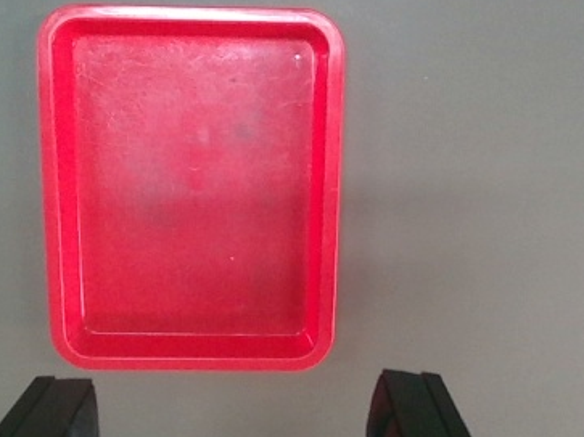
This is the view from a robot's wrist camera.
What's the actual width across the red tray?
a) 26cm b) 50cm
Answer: a
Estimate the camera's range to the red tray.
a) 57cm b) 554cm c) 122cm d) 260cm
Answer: a
